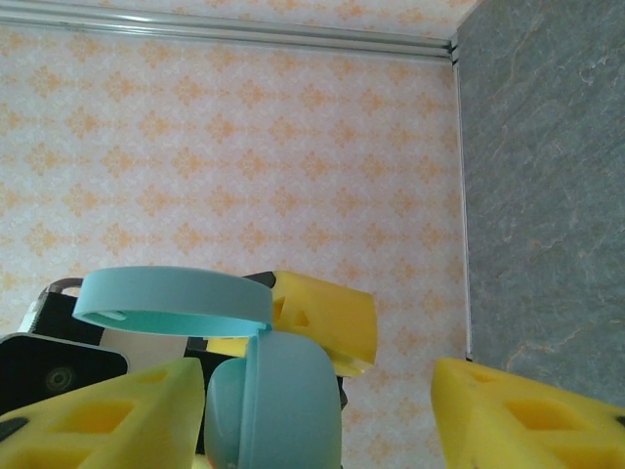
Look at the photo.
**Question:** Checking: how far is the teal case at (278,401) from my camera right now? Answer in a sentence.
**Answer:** The estimated depth of the teal case at (278,401) from the camera is 63 mm.

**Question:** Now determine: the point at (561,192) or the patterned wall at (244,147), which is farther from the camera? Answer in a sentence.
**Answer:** Of the point at (561,192) and the patterned wall at (244,147), the more remote from the camera is the patterned wall at (244,147).

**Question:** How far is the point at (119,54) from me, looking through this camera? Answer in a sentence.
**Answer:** In this image, the depth of the point at (119,54) is roughly 715 mm.

